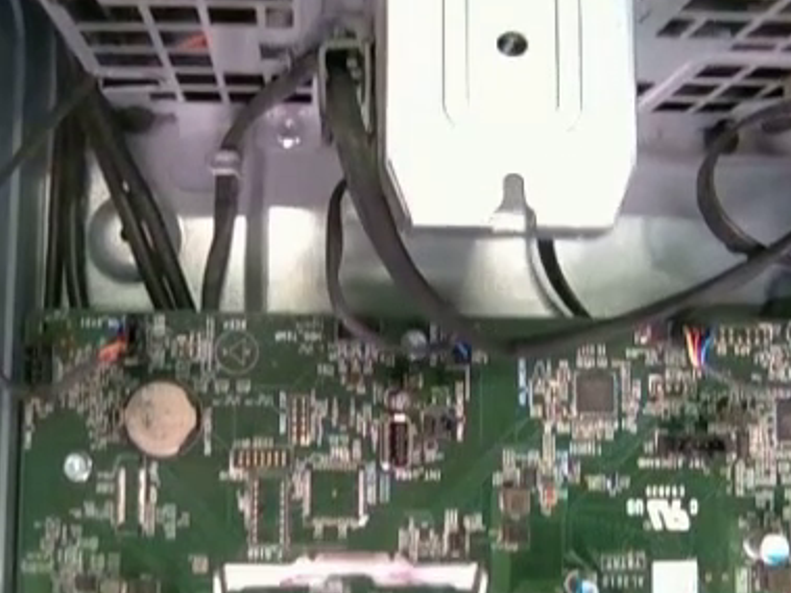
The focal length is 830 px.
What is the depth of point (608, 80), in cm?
15.8
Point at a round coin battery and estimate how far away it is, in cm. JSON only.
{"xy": [161, 420], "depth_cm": 22.8}
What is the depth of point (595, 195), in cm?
15.7
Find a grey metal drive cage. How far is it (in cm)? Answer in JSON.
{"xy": [512, 74], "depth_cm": 15.8}
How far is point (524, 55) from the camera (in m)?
0.16
